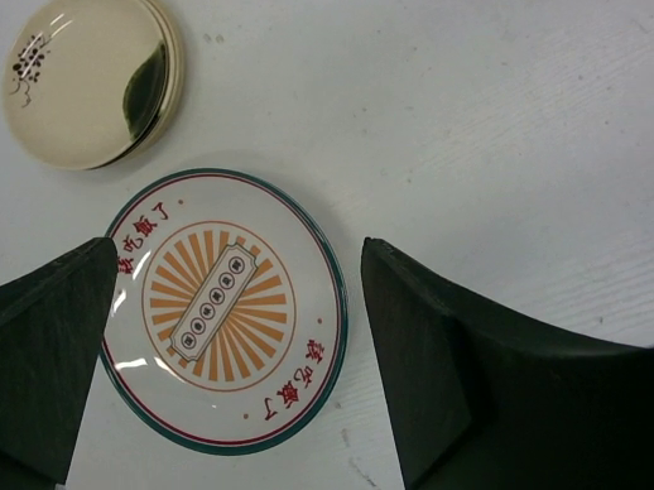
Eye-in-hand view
**Drag the cream plate at x=85, y=82 horizontally toward the nearest side edge of the frame. Which of its sides is at the front, left or right?**
Left

**Once the photo is flipped left to right, which side of the frame holds the cream plate at x=85, y=82, left or right?**
Right

